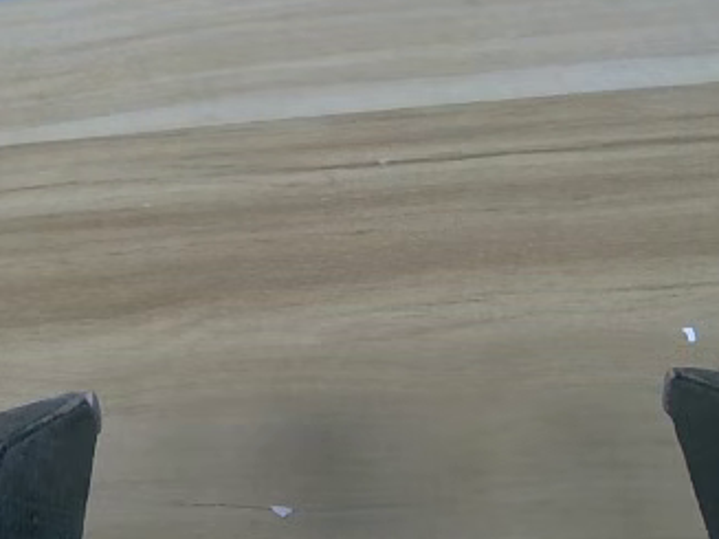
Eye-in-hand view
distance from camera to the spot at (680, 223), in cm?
17.5 cm

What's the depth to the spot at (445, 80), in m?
0.215 m

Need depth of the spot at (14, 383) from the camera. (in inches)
6.5 in

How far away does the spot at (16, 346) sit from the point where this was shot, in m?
0.170 m

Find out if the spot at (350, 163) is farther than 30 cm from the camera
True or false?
False

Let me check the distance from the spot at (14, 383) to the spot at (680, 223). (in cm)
13.5 cm

